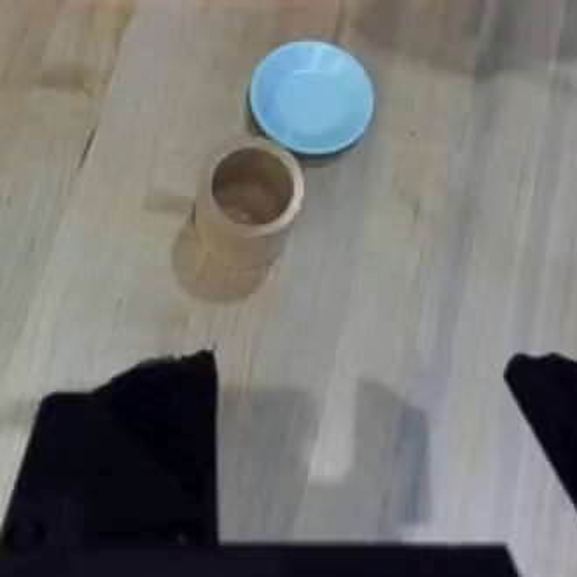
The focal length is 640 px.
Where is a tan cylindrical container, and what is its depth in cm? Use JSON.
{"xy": [252, 186], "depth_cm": 37.6}
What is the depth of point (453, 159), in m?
0.413
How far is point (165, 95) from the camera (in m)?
0.409
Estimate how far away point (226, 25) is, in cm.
42.3
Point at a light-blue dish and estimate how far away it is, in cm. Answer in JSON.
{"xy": [312, 95], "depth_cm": 41.0}
